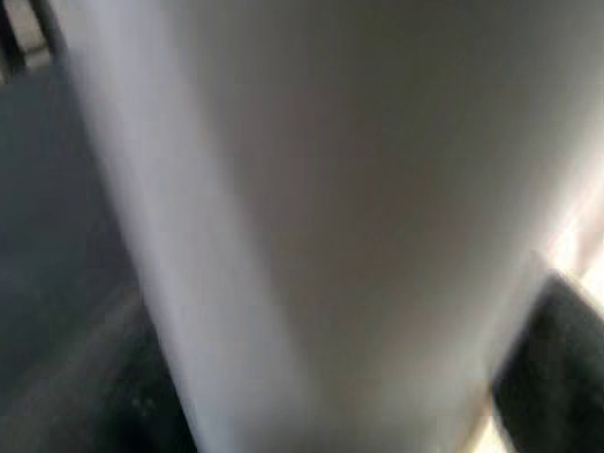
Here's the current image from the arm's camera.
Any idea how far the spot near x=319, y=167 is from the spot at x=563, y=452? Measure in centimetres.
5.3
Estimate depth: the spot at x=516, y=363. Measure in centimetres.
6.5
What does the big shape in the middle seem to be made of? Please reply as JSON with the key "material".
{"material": "unclear, perhaps smooth plastic or metal"}
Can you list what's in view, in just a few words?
Large smooth grey shape, dark areas either side, bright patch at right
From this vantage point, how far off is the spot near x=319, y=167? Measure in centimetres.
5.6
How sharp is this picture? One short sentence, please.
The picture is very blurry, with hardly any sharp detail.
